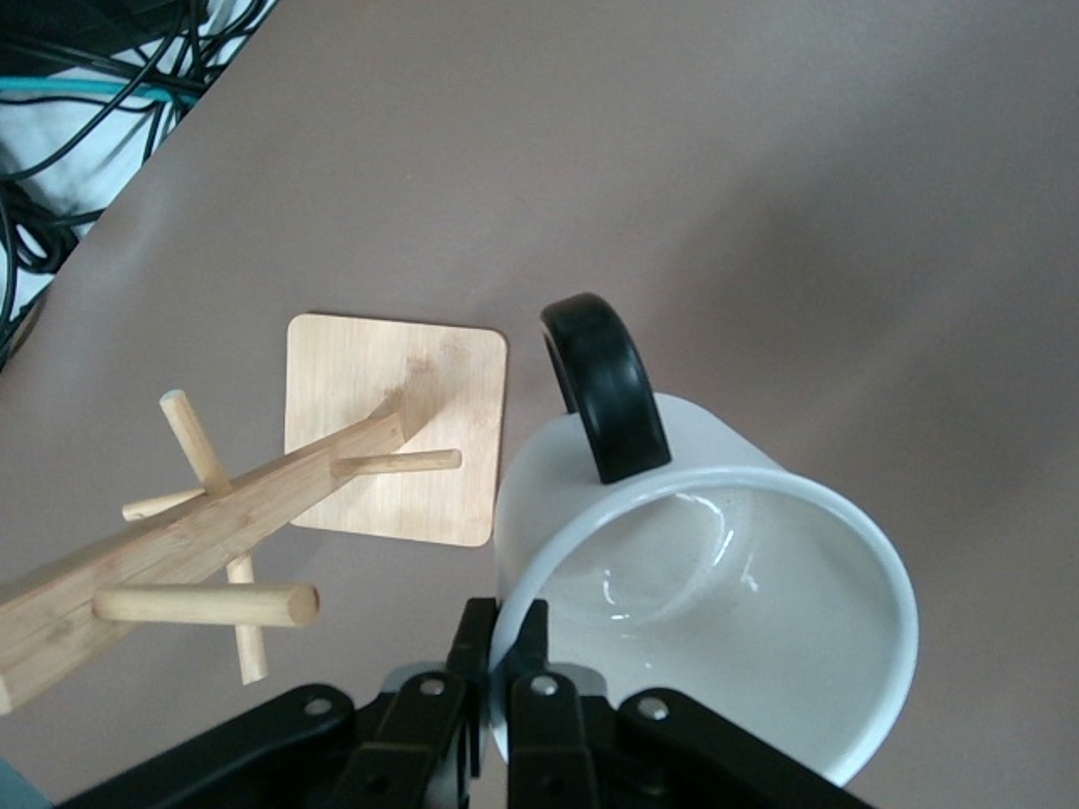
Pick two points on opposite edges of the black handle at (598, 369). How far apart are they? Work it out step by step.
Actual size: about 4.4 cm
Endpoints: (574, 298), (635, 473)
Apparent size = sqrt((635 - 574)^2 + (473 - 298)^2) = 185 px
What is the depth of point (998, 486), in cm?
45.8
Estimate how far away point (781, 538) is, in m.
0.200
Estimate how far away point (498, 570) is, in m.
0.166
